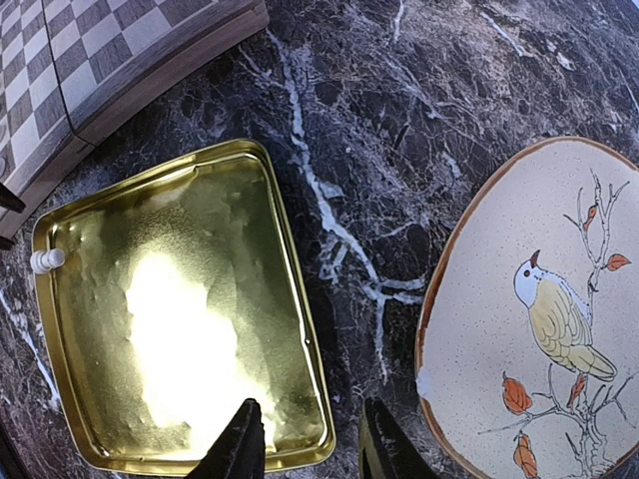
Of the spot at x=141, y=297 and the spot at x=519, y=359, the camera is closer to the spot at x=519, y=359.
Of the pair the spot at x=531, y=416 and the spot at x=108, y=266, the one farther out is the spot at x=108, y=266.
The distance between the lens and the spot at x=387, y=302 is 16.9 centimeters.
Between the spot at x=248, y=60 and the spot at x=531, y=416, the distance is 26.7 centimeters.
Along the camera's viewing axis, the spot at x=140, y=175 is 17.3 centimeters out.
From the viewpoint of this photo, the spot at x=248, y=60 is 19.1 centimeters away.
